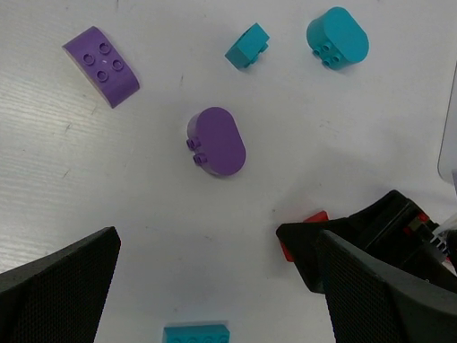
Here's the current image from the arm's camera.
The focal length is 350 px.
(1) Rejecting the object shown higher in the frame, which of the purple brick at 90,48 or the purple oval lego at 218,145 would be chosen?
A) the purple brick
B) the purple oval lego
Solution: B
(2) In this frame rotated by 180 degrees, is the purple oval lego at 218,145 to the right or left of the purple brick at 90,48?
A) left
B) right
Solution: A
(3) Cutting away the image from the top down, is the purple brick at 90,48 gone before the purple oval lego at 218,145?
A) no
B) yes
Solution: B
(4) Explaining to a person looking back at the camera: is the purple oval lego at 218,145 on their right or left relative to the purple brick at 90,48?
A) right
B) left
Solution: B
